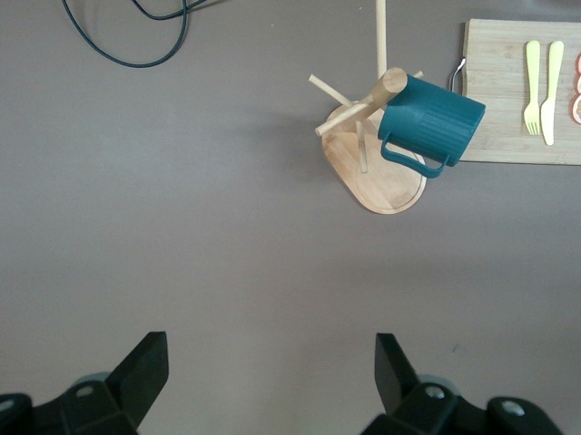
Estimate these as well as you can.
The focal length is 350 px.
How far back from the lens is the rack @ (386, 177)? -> About 63.2 centimetres.
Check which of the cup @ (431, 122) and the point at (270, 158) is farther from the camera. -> The more distant is the point at (270, 158).
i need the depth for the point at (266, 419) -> Approximately 69.1 centimetres.
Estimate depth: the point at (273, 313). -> Roughly 66.7 centimetres from the viewpoint.
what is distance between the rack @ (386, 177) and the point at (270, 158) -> Roughly 21.2 centimetres.
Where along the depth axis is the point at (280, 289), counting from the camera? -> I'd estimate 66.2 centimetres.
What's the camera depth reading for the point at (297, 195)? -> Roughly 64.3 centimetres.
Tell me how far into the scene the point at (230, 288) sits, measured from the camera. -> Roughly 66.1 centimetres.
